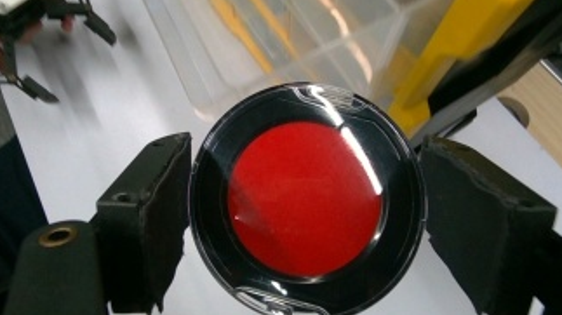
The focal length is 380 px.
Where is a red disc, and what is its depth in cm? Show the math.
Pixel: (308, 202)
Endpoints: (260, 134), (338, 267)
Apparent span = √((338 − 260)² + (267 − 134)²) = 154 px
Physical span ≈ 3.3 cm
Distance = focal length × physical span / apparent span = 380 × 3.3 / 154 = 8.1 cm
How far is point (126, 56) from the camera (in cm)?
48.0
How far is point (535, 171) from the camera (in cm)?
40.1
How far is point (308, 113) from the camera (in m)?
0.086
